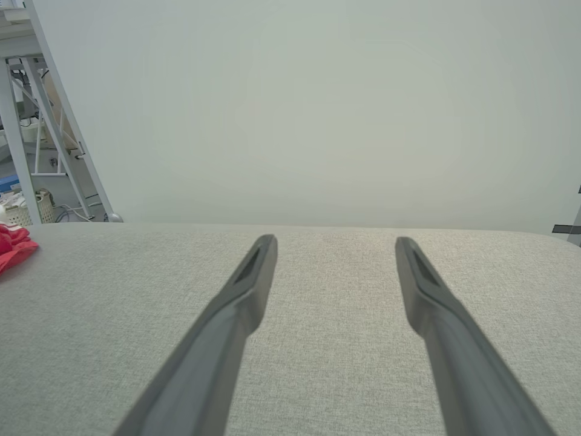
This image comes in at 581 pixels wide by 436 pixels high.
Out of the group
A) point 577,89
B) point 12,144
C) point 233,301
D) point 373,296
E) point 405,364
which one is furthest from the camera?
point 12,144

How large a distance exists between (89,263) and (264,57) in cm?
46.4

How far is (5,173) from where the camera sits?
244.9 cm

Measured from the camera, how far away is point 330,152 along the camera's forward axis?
2.100 ft

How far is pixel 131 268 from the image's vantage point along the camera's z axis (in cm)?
42.6

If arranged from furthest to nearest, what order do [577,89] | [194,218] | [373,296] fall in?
[194,218], [577,89], [373,296]

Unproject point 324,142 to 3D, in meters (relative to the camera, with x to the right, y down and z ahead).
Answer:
(0.074, -0.161, 0.633)

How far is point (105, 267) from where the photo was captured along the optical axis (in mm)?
433

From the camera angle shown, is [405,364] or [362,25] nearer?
[405,364]

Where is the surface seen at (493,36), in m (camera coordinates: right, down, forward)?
(0.337, -0.304, 0.450)

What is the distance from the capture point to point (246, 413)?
0.769ft

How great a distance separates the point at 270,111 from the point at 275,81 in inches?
2.36

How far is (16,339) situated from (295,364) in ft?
0.976

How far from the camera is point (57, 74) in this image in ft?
2.469

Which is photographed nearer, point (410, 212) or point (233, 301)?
point (233, 301)

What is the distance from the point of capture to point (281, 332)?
0.299 metres

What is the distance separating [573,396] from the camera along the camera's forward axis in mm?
206

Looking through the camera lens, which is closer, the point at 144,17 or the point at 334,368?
the point at 334,368

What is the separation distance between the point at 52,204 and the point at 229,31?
1.441m

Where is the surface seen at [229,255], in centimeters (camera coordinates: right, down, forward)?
(-8.5, 5.4, 43.3)

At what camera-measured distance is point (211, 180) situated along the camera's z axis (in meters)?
0.772

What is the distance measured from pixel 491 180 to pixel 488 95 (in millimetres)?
168

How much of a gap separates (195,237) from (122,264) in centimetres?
10.7
